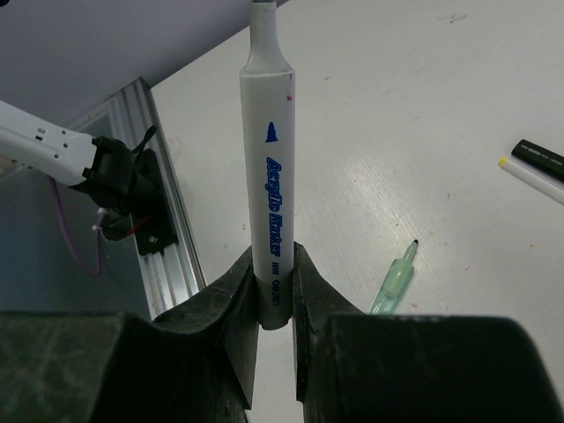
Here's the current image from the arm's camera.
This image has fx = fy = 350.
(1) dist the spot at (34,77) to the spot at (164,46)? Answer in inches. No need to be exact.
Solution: around 10 inches
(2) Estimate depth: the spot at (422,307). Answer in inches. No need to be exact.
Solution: around 16 inches
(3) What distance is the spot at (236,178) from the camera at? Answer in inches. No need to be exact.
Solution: around 22 inches
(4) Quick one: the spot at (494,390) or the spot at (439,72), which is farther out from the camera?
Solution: the spot at (439,72)
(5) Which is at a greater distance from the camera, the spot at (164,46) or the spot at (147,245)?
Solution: the spot at (164,46)
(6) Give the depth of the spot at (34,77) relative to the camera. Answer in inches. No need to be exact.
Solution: around 26 inches
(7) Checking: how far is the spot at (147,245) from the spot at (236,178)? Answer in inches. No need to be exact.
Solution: around 7 inches
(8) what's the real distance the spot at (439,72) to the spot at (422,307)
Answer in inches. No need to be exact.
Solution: around 13 inches
